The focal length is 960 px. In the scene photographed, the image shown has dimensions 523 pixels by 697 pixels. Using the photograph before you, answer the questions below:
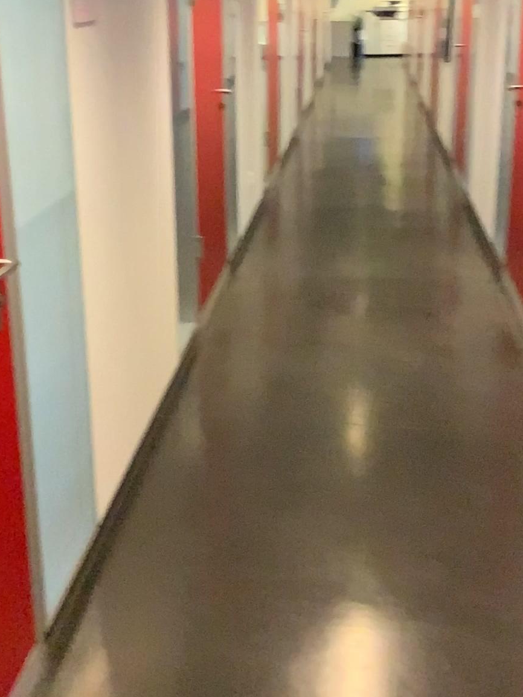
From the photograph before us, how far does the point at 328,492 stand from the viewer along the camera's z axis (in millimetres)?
3172

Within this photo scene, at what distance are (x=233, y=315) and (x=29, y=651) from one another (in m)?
2.67

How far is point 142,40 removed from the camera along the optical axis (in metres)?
3.12

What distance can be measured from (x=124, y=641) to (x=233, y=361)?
189 centimetres

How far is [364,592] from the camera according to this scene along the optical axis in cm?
268

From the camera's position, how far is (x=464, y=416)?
3.69 meters

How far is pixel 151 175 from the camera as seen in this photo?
3.22 m

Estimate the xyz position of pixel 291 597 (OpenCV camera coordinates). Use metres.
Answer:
(0.08, 0.66, 2.66)

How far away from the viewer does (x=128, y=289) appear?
10.8 feet

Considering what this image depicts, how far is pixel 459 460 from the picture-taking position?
3.36m

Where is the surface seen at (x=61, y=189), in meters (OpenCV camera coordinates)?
(-0.49, -0.39, 2.34)

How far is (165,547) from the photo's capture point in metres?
2.87

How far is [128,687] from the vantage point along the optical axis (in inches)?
91.6

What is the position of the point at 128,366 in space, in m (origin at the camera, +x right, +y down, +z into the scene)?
(-0.46, 0.06, 3.33)
